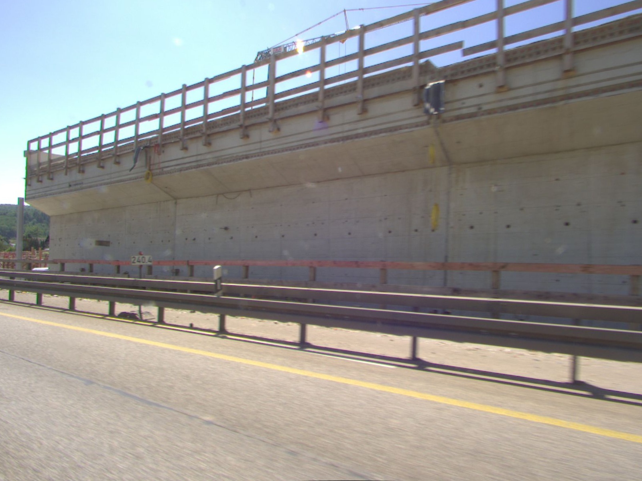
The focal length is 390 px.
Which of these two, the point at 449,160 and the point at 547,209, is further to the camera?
the point at 449,160

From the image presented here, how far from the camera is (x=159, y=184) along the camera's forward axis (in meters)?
14.3

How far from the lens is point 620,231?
7.11 meters

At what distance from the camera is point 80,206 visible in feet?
61.1

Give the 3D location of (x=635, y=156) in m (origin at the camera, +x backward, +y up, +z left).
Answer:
(-7.01, 1.51, -5.87)

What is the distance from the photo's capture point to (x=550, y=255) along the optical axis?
25.6ft

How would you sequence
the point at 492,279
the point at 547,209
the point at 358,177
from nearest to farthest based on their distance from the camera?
1. the point at 547,209
2. the point at 492,279
3. the point at 358,177

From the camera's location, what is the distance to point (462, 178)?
29.1ft

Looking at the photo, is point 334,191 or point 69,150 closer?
point 334,191

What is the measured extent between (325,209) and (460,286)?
424 centimetres

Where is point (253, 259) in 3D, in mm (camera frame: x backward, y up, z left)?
(-12643, -577, 2105)

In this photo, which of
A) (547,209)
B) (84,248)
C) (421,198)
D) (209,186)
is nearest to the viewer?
(547,209)

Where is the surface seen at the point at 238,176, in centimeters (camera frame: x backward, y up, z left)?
(-1227, 187, 251)

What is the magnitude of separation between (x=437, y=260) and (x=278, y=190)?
5.37m

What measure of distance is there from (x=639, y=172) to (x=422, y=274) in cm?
468

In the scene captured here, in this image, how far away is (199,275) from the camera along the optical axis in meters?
14.2

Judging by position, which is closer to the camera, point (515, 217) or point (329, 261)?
point (515, 217)

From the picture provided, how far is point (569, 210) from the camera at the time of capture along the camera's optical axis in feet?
25.0

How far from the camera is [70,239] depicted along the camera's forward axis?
65.1 feet

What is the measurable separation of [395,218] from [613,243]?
4.61m

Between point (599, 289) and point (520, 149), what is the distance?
10.1ft

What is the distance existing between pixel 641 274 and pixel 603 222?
1.86m

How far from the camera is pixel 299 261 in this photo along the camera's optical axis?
9.63 m
